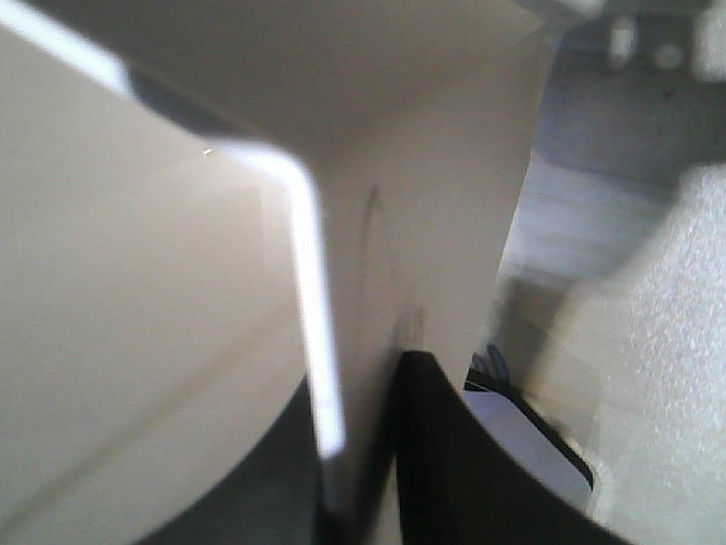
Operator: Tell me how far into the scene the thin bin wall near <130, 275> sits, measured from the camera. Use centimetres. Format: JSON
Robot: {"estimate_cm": 33.1}
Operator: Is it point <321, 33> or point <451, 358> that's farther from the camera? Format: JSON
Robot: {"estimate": "point <451, 358>"}
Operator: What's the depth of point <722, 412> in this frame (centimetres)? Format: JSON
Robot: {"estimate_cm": 67.2}
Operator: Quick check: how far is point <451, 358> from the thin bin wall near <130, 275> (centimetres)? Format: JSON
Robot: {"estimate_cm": 20.1}
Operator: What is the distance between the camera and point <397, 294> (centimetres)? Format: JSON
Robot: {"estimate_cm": 12.4}
